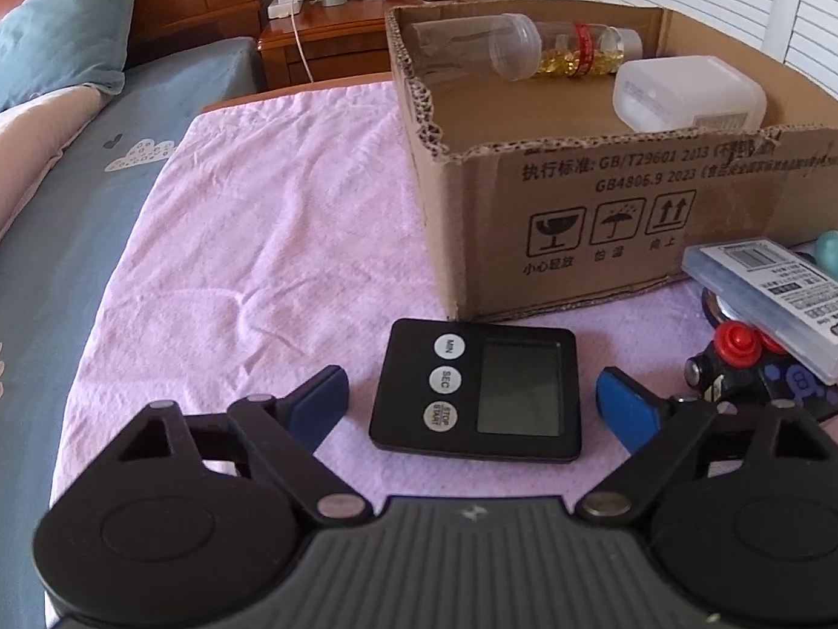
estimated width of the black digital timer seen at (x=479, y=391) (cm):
6.9
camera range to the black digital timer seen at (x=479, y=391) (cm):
14.7
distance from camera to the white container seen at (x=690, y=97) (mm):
217
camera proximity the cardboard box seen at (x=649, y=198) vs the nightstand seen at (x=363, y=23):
cardboard box
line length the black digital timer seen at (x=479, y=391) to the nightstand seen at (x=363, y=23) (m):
0.793
